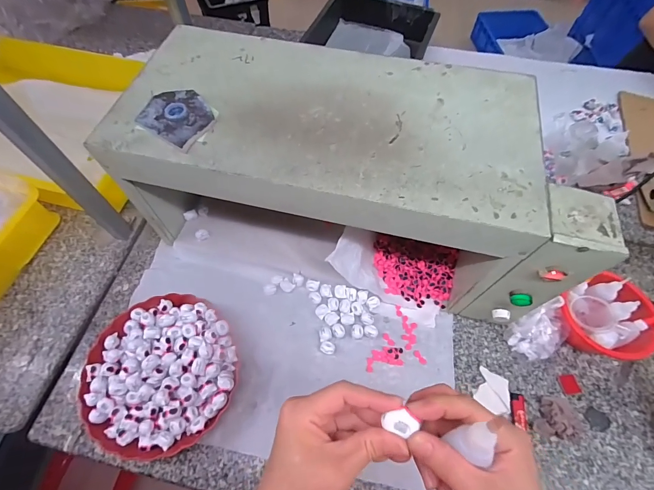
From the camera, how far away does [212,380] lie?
0.523 m

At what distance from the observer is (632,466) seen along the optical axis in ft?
1.725

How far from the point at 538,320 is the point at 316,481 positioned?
517 mm

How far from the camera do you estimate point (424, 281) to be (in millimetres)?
625

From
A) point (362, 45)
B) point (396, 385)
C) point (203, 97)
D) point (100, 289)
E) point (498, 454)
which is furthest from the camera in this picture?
point (362, 45)

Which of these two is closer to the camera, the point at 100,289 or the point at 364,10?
the point at 100,289

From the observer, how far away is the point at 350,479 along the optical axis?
0.217 m

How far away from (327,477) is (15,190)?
75.9 centimetres

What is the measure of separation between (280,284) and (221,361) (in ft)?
0.560

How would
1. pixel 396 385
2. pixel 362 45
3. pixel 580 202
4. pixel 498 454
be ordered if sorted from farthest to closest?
pixel 362 45 → pixel 396 385 → pixel 580 202 → pixel 498 454

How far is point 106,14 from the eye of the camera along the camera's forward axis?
3.478 ft

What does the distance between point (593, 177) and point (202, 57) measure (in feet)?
2.811

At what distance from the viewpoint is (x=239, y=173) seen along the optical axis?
0.414 meters

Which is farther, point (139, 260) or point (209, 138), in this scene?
point (139, 260)

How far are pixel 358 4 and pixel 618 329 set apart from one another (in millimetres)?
1059

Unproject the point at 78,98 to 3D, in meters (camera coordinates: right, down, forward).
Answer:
(-0.725, -0.429, 0.940)

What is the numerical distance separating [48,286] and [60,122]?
1.825 ft

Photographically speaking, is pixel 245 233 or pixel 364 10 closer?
pixel 245 233

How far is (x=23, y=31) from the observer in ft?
3.000

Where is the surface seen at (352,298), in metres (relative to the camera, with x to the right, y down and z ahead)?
(0.047, 0.101, 0.625)

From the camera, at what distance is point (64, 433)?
520 mm

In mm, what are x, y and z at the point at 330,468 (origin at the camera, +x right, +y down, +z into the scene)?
(2, 144, 215)

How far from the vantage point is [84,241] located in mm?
680
